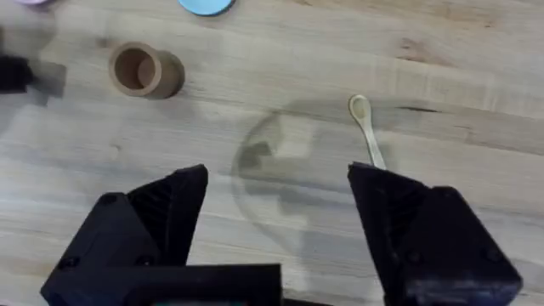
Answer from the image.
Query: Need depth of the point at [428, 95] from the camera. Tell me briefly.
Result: The point at [428, 95] sits about 39.4 centimetres away.
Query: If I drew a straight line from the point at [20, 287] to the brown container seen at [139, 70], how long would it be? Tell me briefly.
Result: Straight line: 33.3 centimetres.
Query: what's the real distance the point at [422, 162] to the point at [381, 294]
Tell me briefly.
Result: Looks like 18.6 centimetres.
